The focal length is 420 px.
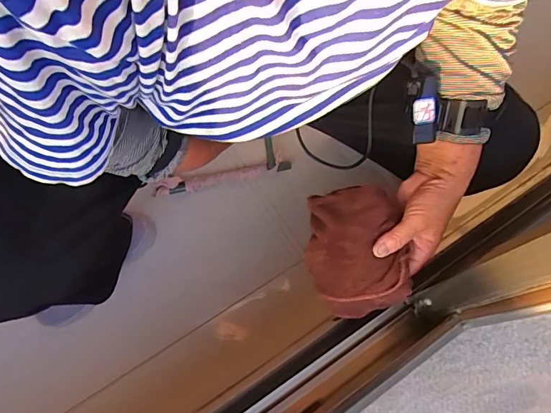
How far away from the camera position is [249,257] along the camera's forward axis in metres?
0.911

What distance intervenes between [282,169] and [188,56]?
2.281 ft

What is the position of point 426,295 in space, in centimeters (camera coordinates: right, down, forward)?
(16.9, 9.9, 48.3)

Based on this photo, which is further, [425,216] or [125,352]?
[125,352]

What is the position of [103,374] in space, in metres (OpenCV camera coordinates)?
(-0.328, 0.322, 0.795)

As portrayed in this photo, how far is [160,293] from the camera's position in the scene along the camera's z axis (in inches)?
34.28

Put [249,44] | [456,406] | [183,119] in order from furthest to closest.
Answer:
[456,406] > [183,119] > [249,44]

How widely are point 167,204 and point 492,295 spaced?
0.676m

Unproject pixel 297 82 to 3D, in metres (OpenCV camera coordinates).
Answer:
(0.017, -0.099, 0.339)

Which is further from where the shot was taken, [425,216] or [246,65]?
[425,216]

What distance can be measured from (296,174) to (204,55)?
69.1cm

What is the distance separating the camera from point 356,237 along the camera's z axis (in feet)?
1.556

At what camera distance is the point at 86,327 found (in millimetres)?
820

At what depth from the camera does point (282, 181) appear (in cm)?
94.5

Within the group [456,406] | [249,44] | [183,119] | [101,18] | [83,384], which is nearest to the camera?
[101,18]

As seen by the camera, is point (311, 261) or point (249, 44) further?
point (311, 261)

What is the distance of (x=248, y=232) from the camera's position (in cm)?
92.2

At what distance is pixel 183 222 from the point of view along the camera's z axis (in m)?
0.910

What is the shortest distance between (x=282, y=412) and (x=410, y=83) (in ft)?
1.239

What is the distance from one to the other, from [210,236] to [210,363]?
0.260m

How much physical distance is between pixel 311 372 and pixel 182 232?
1.666 ft

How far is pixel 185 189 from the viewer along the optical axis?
91.7 centimetres

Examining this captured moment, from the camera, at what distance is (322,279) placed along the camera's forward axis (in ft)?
1.568
